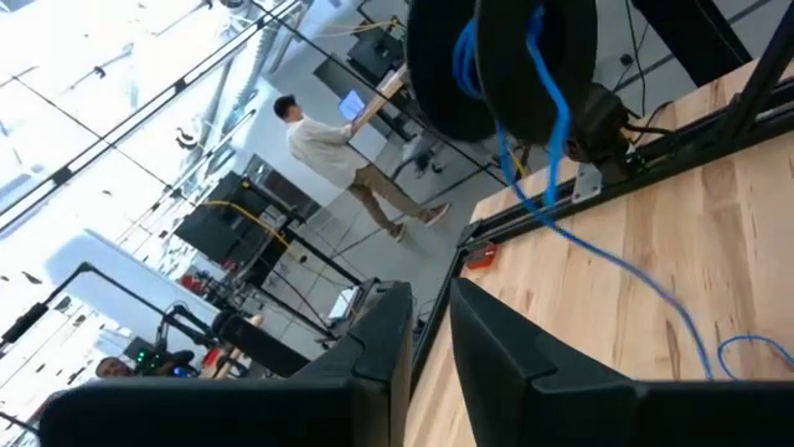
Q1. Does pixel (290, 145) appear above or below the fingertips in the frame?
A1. above

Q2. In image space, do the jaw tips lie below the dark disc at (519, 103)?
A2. yes

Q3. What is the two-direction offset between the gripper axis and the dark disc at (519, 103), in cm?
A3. 2.8 cm right; 4.9 cm up

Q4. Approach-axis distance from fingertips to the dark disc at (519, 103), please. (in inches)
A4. 1.6 in

